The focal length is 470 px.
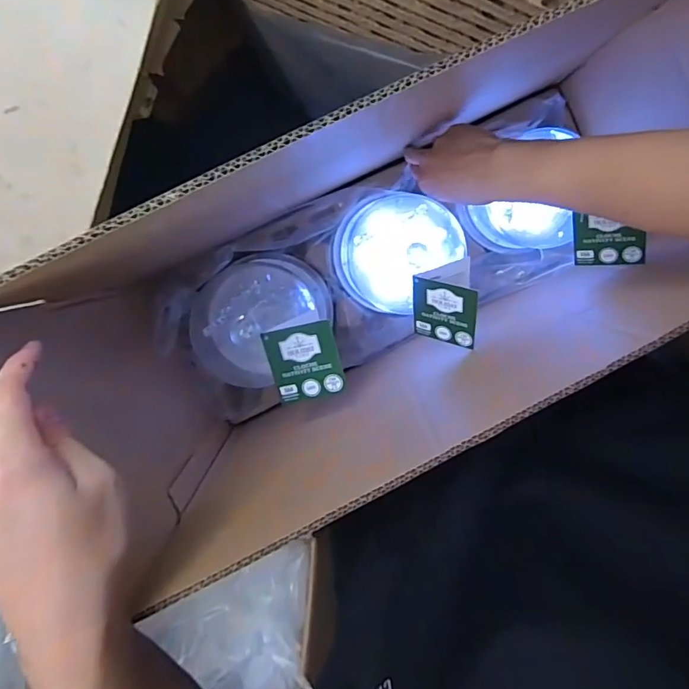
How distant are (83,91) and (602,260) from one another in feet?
1.936

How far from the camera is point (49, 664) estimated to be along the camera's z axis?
0.282 m

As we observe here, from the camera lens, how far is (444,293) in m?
0.423

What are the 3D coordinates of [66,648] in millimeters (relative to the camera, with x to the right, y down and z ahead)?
(-134, 145, 280)

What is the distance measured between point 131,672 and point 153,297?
1.077 feet

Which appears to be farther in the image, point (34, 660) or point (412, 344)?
point (412, 344)

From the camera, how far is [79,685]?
284 mm

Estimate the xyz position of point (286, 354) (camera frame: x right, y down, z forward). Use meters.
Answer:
(-0.047, 0.004, 0.437)

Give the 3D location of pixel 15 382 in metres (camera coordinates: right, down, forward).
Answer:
(-0.175, 0.016, 0.288)

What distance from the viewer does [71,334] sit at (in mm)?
412

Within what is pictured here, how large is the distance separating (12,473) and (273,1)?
670 millimetres

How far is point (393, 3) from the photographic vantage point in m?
0.522

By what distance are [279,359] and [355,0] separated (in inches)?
18.54

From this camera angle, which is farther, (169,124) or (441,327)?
(169,124)

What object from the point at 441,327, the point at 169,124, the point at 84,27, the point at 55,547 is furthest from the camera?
the point at 169,124

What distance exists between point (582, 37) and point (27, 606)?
24.21 inches

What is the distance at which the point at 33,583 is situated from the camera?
0.271 m

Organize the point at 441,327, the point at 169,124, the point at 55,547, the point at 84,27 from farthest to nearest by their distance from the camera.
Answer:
the point at 169,124
the point at 84,27
the point at 441,327
the point at 55,547

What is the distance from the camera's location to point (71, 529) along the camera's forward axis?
27.3 centimetres

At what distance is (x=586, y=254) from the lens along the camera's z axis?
43.2 centimetres

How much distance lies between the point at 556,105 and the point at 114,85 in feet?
1.675

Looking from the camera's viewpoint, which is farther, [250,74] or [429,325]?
[250,74]

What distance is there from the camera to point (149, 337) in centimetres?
50.6
